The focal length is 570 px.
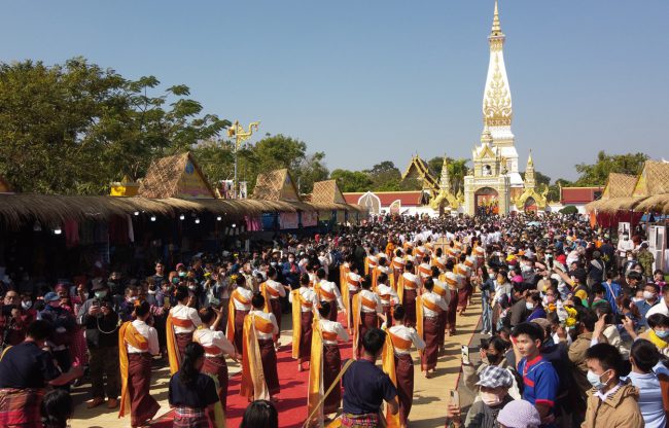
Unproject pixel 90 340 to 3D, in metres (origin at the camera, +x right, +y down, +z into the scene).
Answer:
(-3.20, 1.65, 7.44)

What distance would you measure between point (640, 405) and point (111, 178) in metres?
20.3

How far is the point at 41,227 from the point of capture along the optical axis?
11.8 meters

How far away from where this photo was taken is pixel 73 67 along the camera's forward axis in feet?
60.1

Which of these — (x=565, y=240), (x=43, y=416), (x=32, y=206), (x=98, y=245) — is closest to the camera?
(x=43, y=416)

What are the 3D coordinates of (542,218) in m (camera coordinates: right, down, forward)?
(16.34, 0.36, 44.50)

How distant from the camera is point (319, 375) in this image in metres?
6.75

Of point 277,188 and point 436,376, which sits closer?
point 436,376

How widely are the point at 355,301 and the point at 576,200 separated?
50734 millimetres

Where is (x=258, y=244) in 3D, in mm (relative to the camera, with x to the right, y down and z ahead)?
(-2856, 1146, 21438)

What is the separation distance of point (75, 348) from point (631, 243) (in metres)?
16.0

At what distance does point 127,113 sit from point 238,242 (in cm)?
804

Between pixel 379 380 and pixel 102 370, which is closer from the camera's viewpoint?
pixel 379 380

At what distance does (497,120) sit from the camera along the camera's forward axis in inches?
2771

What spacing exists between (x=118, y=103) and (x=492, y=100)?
56886 mm

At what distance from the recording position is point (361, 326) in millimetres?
8773

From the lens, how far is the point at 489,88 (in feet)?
233

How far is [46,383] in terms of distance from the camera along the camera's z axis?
15.7 feet

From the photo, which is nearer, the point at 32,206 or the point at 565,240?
the point at 32,206

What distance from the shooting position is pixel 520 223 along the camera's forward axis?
3578 cm

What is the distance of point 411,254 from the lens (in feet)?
53.7

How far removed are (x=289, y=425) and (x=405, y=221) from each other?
34.9 metres

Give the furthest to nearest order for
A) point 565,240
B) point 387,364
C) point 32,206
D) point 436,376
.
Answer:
point 565,240, point 32,206, point 436,376, point 387,364
